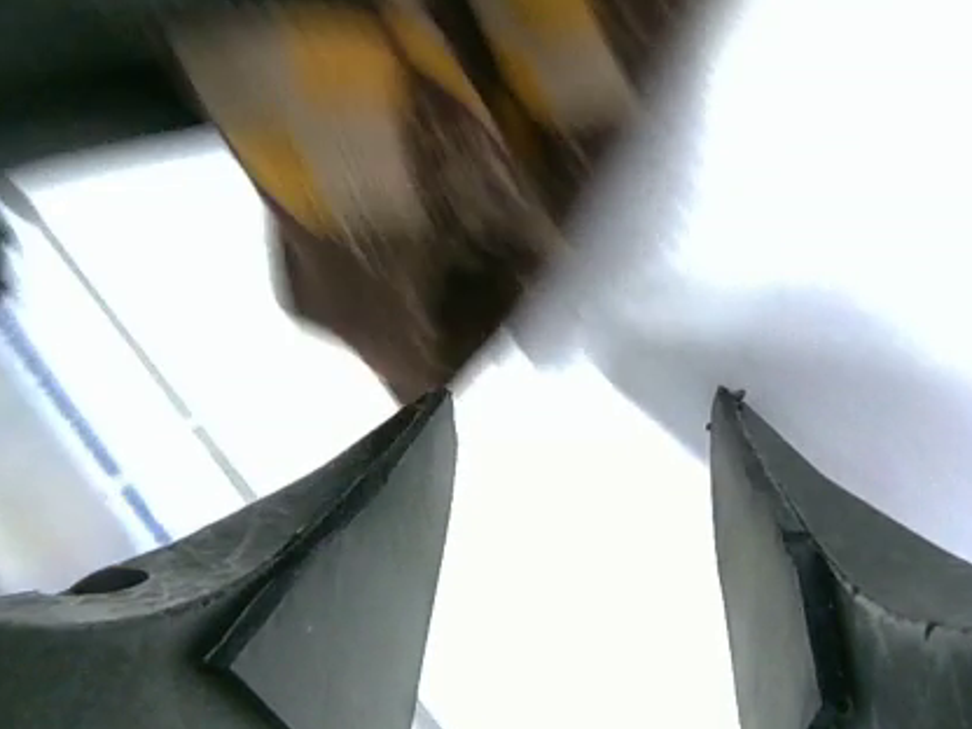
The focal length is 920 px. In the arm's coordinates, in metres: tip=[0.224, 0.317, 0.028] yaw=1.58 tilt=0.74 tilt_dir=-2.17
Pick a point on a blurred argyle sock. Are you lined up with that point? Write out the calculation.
Blurred argyle sock: at (475, 5)
Going straight down, the gripper lands at: (638, 376)
Offset right in the image ≈ -0.016 m
Offset up in the image ≈ 0.064 m
Image right, in the arm's axes = (cos(yaw), sin(yaw)) = (cos(1.58), sin(1.58)) = (-0.009, 1.000)
Image up, in the arm's axes = (-sin(yaw), cos(yaw)) = (-1.000, -0.009)
Move = offset right * image right + offset up * image up = -0.016 * (-0.009, 1.000) + 0.064 * (-1.000, -0.009) = (-0.064, -0.017) m
New position = tip + move = (0.224, 0.317) + (-0.064, -0.017) = (0.160, 0.300) m
Length of the move = sqrt((-0.064)^2 + (-0.017)^2) = 0.066 m
Lined up (within 0.02 m)? 0.066 >= 0.02, so no
